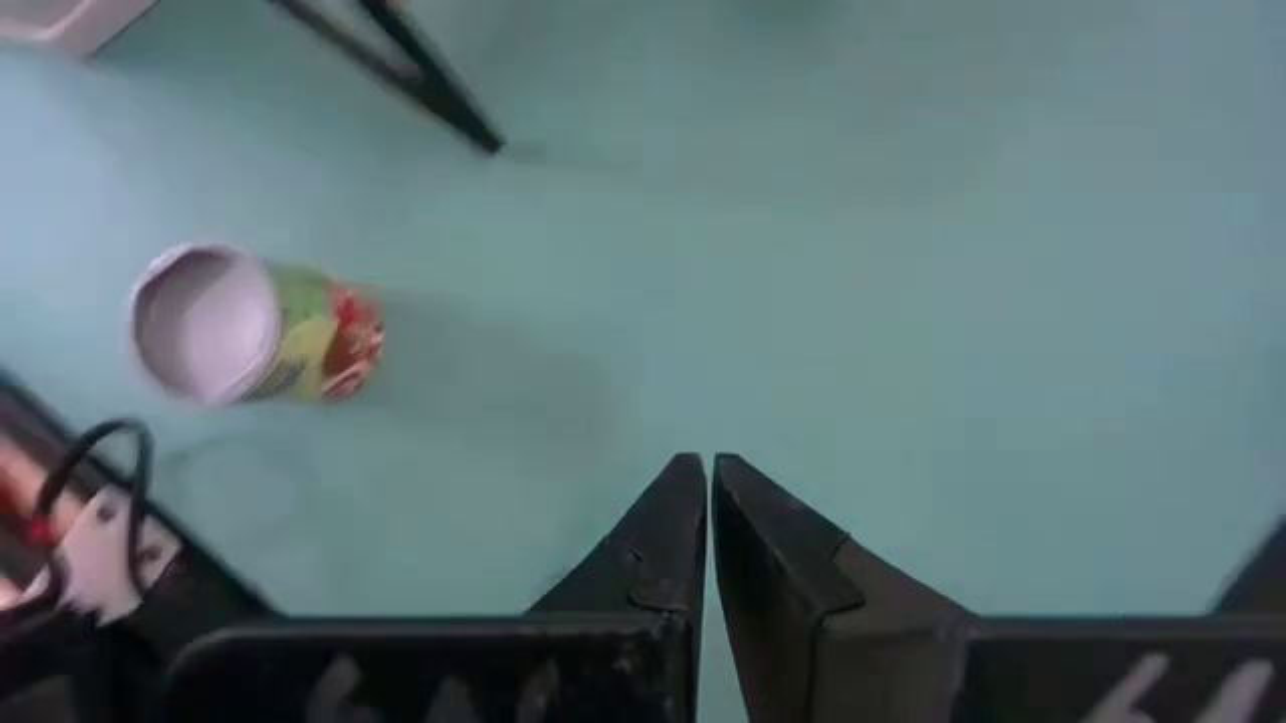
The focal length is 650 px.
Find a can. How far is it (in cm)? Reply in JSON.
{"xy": [252, 330], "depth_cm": 25.0}
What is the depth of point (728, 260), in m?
0.320
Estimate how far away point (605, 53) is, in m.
0.325
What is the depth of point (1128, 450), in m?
0.306
